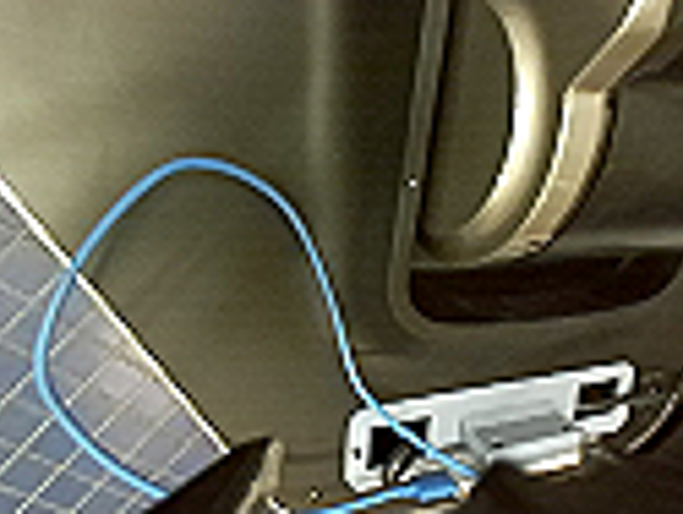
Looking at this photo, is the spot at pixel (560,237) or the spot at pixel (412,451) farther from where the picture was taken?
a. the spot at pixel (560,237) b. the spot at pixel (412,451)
b

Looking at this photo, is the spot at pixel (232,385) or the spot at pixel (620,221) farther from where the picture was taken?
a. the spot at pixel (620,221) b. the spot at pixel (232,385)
b

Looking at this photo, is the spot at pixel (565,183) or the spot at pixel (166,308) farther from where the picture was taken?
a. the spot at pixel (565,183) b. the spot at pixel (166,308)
b

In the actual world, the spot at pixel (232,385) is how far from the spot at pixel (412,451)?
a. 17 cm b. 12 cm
b

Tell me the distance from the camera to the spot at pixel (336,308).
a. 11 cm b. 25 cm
b

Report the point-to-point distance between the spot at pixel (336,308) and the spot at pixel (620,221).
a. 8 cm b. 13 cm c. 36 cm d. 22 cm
b

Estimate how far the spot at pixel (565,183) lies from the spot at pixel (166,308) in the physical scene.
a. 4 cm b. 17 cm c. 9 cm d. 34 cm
b

